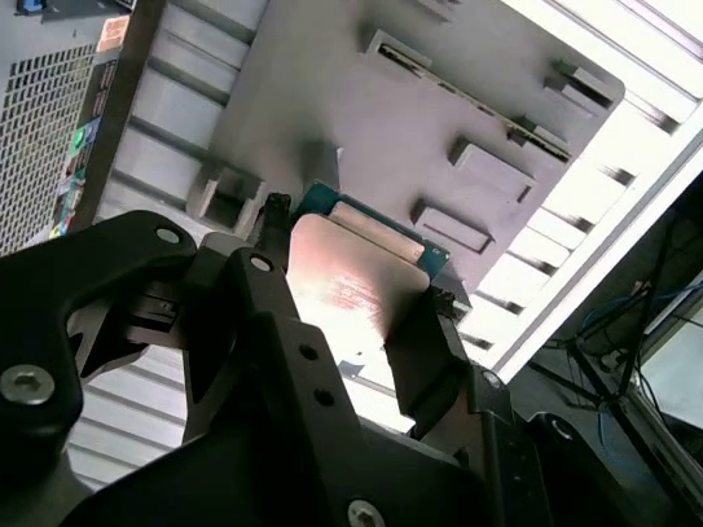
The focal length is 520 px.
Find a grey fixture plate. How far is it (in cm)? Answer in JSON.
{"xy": [308, 88], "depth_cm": 31.6}
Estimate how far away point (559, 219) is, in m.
0.367
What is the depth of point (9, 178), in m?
0.224
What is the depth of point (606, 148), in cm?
33.9
